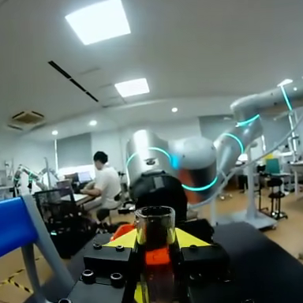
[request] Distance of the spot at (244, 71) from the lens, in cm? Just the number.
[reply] 262.3
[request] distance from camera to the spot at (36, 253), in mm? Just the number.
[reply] 1637
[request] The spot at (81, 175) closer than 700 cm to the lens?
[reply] Yes.
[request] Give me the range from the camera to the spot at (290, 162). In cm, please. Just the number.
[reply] 306.5
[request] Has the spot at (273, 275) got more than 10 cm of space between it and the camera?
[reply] Yes.
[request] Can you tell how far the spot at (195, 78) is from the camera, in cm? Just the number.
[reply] 301.6
